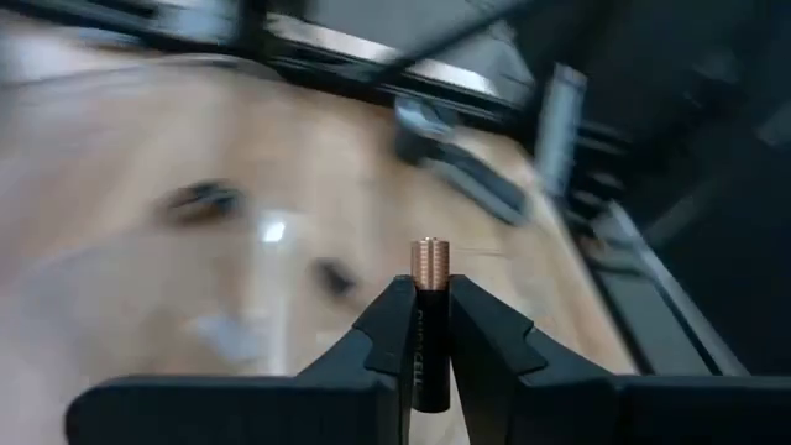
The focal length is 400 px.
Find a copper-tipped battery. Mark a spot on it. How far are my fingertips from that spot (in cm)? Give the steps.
Where the fingertips would meet: at (435, 296), depth ~ 11.0 cm
Copper-tipped battery: at (429, 249), depth ~ 10.2 cm
Ahead = object depth - fingertip depth = 10.2 - 11.0 = -0.8 cm
Right of the fingertips ~ -0.2 cm
Down from the fingertips ~ -1.3 cm
Straight-line distance = sqrt(ahead**2 + right**2 + down**2) = sqrt((-0.8)**2 + (-0.2)**2 + (-1.3)**2) = 1.5 cm
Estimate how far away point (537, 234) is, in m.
0.429
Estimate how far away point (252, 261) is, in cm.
29.1
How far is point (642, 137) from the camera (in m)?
0.630
